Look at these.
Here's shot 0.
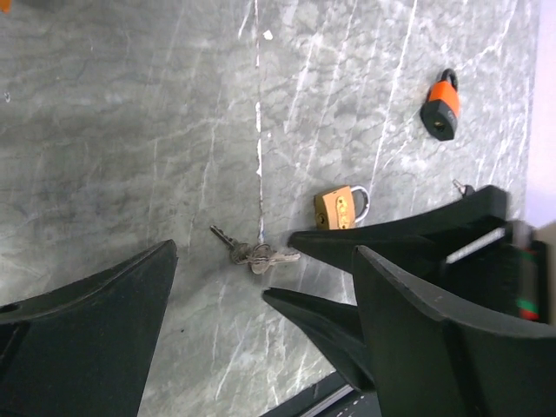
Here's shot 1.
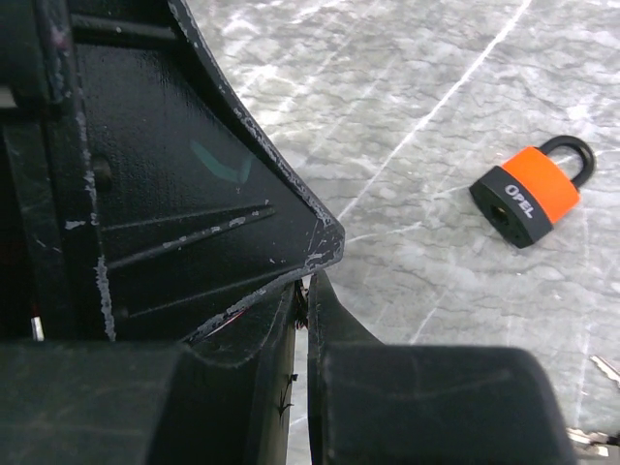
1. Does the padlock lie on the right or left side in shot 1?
Right
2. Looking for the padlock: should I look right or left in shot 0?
Right
